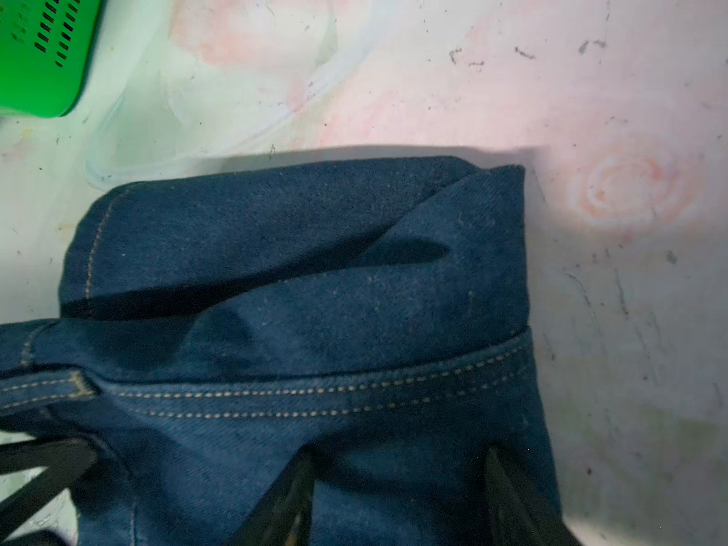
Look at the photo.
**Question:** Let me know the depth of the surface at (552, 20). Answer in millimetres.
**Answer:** about 125 millimeters

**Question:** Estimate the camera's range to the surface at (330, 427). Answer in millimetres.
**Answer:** about 97 millimeters

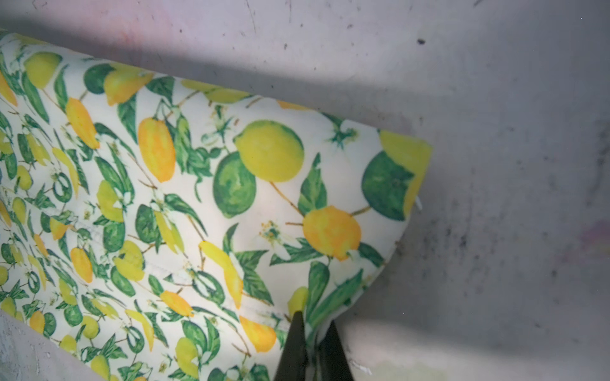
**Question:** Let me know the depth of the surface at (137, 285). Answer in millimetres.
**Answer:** about 134 millimeters

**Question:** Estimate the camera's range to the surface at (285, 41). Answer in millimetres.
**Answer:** about 95 millimeters

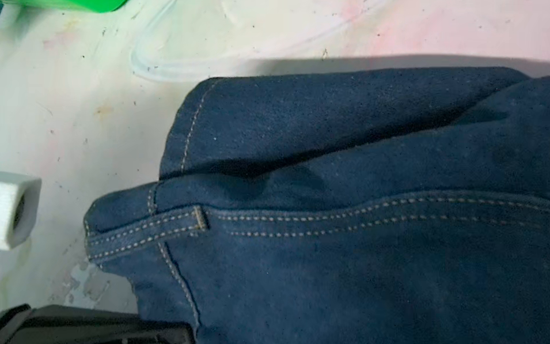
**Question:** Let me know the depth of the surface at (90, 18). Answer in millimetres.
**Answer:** about 421 millimeters

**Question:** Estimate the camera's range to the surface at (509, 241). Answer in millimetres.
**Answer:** about 137 millimeters

